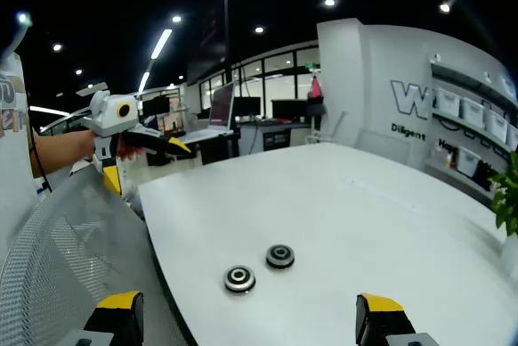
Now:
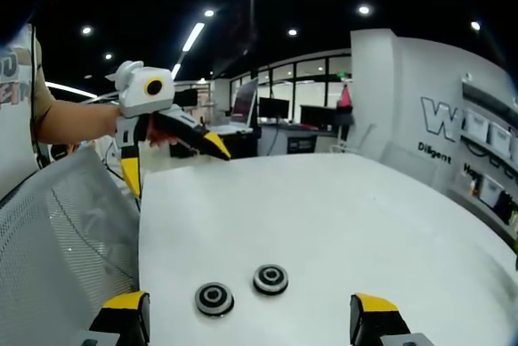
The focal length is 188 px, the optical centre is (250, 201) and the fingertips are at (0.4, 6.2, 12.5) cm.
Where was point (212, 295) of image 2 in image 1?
[238, 275]
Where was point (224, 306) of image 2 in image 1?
[249, 283]
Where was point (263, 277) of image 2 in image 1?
[275, 255]
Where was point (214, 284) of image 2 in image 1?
[238, 266]
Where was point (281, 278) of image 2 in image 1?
[289, 254]
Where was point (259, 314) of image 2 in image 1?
[277, 285]
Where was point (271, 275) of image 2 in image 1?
[281, 253]
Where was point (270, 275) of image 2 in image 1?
[279, 252]
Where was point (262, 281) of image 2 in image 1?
[274, 258]
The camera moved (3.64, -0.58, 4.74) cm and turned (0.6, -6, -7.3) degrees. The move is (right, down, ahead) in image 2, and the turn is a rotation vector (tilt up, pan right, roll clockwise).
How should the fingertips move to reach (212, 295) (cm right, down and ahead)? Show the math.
Match in image 1: (238, 275)
Lens distortion: large, but it has little effect on this depth
Without the rotation = (238, 275) rotated by (-0.6, 6, 7.3) degrees = (248, 276)
Parallax in x = 248 - 212 = 36 px
Pixels from centre = 248 - 250 = -2 px
Depth = (focal length * move right - pixels from centre * move ahead) / parallax = (188 * 3.64 - (-2) * 4.74) / 36 = (684.32 - (-9.48)) / 36 = 693.8 / 36 = 19.3 cm
Right of the camera: about -4.4 cm
Down from the camera: about 10.7 cm
Offset = (right, down, depth) - fingertips = (-4.4, 10.7, 19.3) - (0.4, 6.2, 12.5) = (-4.8, 4.5, 6.8) cm
Between the fingers? no
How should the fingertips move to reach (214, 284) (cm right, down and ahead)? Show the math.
Match in image 1: (238, 266)
Lens distortion: small
Without the rotation = (238, 266) rotated by (-0.6, 6, 7.3) degrees = (249, 267)
Parallax in x = 249 - 214 = 35 px
Pixels from centre = 249 - 250 = -1 px
Depth = (focal length * move right - pixels from centre * move ahead) / parallax = (188 * 3.64 - (-1) * 4.74) / 35 = (684.32 - (-4.74)) / 35 = 689.06 / 35 = 19.7 cm
Right of the camera: about -4.1 cm
Down from the camera: about 9.3 cm
Offset = (right, down, depth) - fingertips = (-4.1, 9.3, 19.7) - (0.4, 6.2, 12.5) = (-4.5, 3.1, 7.2) cm
Between the fingers? no
